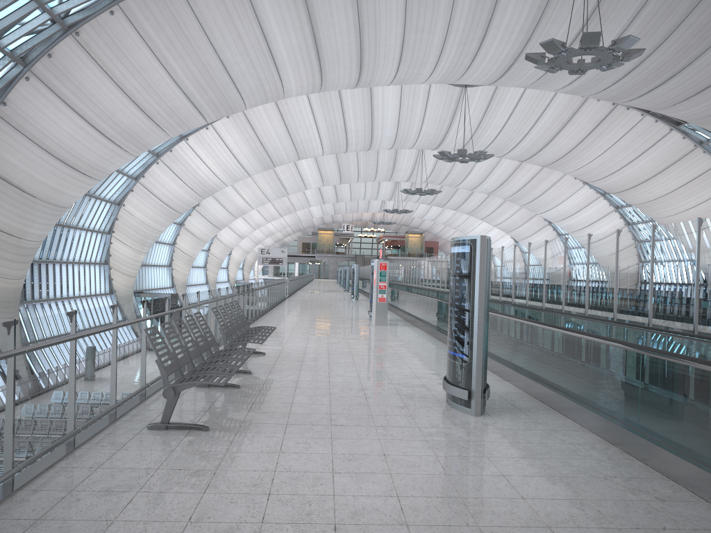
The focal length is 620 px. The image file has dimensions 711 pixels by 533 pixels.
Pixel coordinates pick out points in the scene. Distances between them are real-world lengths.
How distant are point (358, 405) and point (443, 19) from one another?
2357cm

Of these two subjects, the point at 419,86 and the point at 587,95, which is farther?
the point at 419,86

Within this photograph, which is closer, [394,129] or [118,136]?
[118,136]

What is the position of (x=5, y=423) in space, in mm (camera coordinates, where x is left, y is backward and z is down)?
(2225, -3919, 1001)

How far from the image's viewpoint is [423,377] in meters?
8.73

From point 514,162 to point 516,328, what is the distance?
56018 millimetres

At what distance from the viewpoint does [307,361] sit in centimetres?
988

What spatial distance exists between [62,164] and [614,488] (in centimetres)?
2859

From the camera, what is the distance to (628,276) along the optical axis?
28.2 feet

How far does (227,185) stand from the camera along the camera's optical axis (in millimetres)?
49583

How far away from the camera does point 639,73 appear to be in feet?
97.8

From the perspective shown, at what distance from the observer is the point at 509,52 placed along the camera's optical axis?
29043mm

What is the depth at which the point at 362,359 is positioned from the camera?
33.7ft

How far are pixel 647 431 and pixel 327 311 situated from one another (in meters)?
17.8

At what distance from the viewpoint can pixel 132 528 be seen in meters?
3.38

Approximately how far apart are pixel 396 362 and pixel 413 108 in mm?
36024

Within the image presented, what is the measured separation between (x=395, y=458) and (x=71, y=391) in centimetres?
262

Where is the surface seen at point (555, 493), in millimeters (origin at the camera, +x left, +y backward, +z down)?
(-1353, -4160, 1536)

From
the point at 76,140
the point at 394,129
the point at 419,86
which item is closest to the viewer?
the point at 76,140

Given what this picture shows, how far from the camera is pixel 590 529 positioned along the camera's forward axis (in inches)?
141

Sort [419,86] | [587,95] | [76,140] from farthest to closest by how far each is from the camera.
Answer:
[419,86] > [587,95] > [76,140]

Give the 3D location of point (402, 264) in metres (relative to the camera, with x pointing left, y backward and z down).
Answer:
(-2.58, -33.87, -0.10)

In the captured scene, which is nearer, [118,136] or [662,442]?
[662,442]
